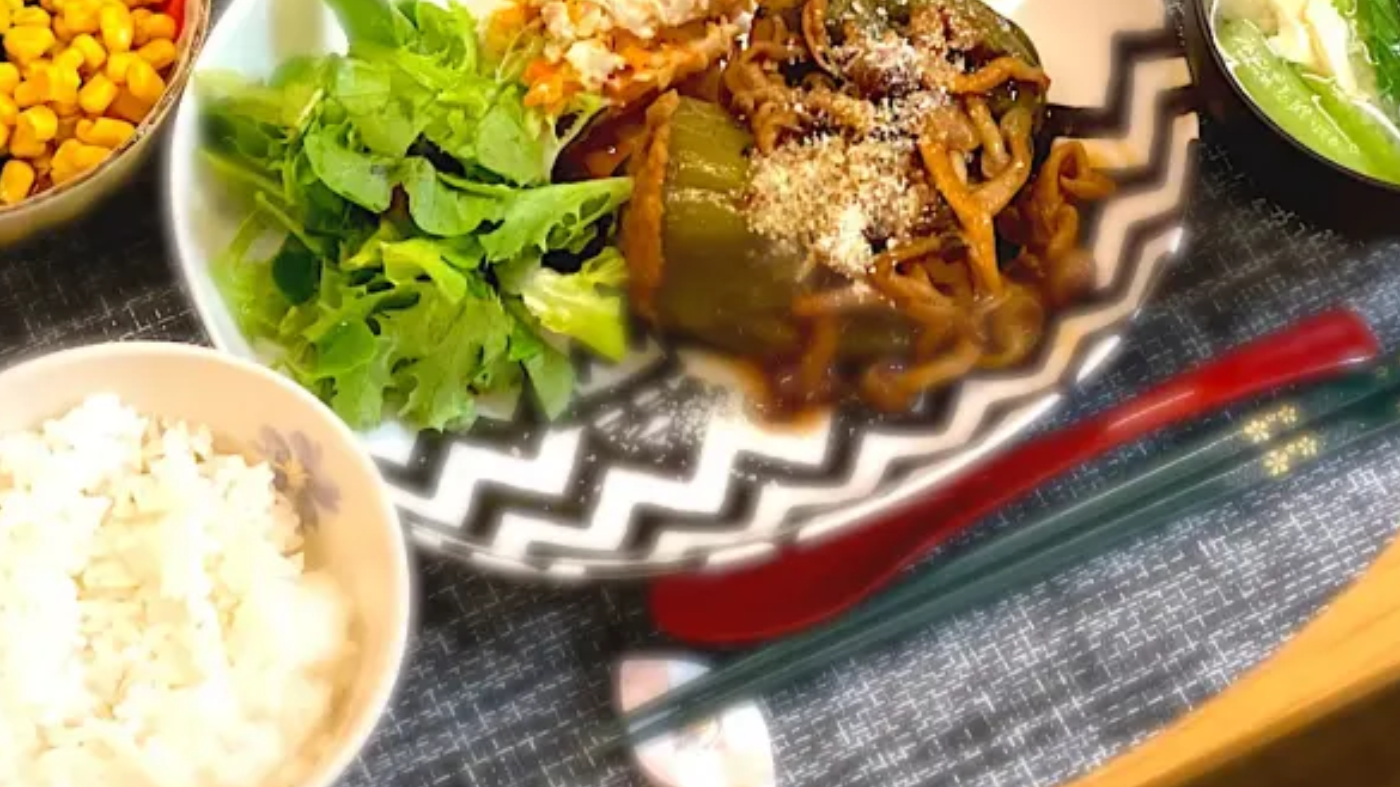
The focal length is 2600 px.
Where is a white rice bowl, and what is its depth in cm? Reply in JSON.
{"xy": [120, 615], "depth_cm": 53.0}
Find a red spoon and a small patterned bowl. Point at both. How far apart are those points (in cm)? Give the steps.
Red spoon: at (989, 489), depth ≈ 57.2 cm
Small patterned bowl: at (163, 393), depth ≈ 54.4 cm
Offset across the image ≈ 17.8 cm
Depth offset = 57.2 - 54.4 = 2.8 cm
Total distance = sqrt(offset across the image^2 + depth offset^2) = sqrt(17.8^2 + 2.8^2) = 18.0 cm
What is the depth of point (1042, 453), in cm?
57.7
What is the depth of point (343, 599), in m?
0.535
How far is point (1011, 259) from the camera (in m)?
0.596
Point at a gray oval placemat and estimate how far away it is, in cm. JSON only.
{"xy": [549, 651], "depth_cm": 56.8}
